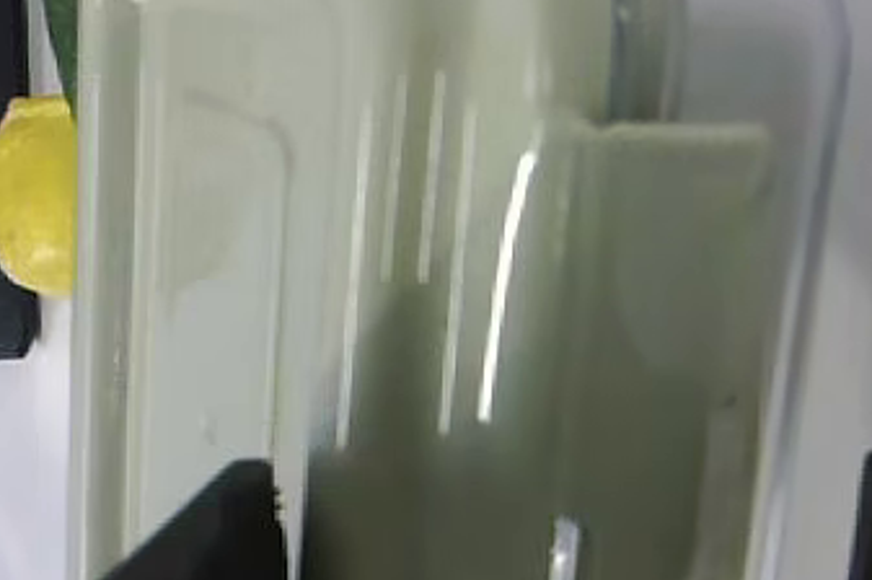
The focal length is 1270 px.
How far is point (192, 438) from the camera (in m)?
0.135
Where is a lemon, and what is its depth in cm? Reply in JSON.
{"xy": [27, 164], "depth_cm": 25.8}
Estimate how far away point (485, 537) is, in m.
0.100
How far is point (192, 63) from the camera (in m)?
0.123
